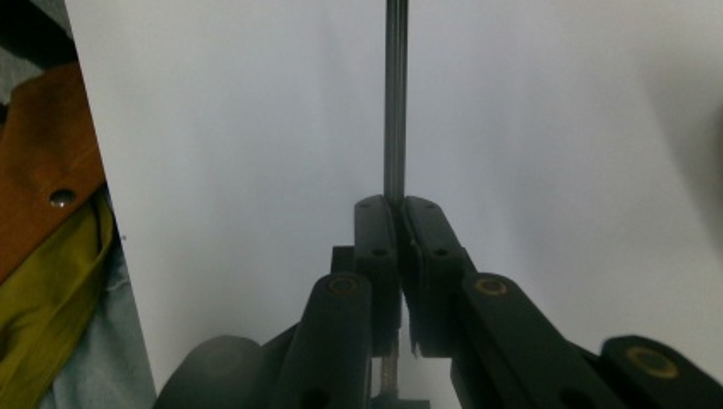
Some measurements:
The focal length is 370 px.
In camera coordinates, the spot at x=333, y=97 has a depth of 0.192 meters.
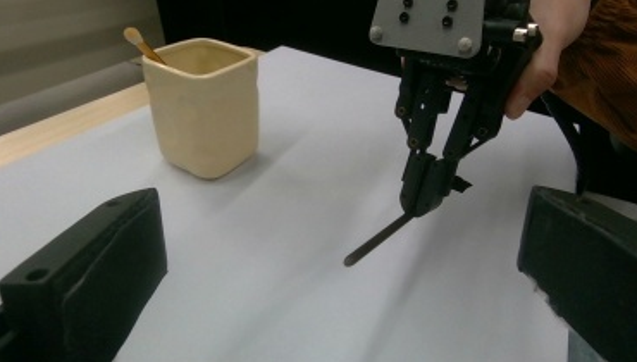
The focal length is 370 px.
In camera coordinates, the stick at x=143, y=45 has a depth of 0.307 meters.
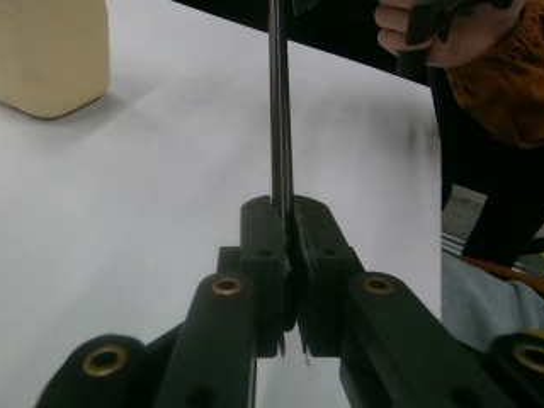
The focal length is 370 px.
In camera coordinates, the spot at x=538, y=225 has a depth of 0.480 meters.
